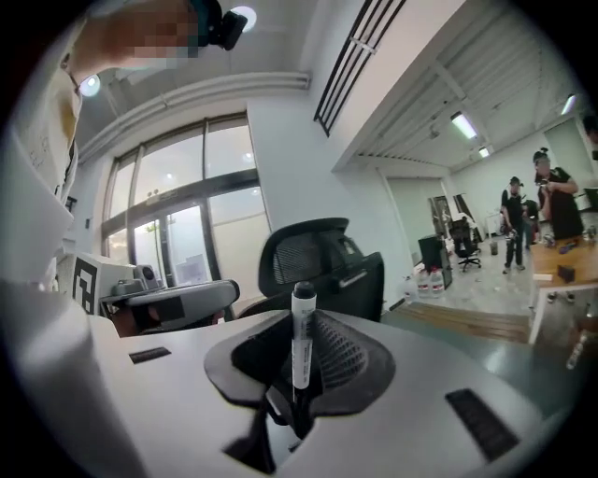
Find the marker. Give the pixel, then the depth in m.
(303, 326), 0.1 m
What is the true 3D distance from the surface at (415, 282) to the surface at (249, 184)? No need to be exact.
3.5 m
